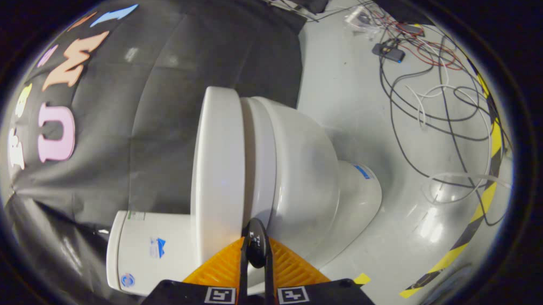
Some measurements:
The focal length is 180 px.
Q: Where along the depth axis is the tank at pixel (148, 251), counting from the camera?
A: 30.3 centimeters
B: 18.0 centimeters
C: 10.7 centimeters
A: A
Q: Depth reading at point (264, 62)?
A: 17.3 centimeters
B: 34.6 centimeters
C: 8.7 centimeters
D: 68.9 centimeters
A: D
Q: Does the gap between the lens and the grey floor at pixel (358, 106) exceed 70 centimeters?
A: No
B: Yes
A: A
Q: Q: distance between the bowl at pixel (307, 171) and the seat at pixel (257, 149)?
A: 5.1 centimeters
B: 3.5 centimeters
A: A
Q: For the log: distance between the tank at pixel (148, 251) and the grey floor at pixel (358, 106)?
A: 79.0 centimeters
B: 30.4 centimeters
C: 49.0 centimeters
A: A
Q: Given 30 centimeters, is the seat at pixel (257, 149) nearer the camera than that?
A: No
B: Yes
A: B
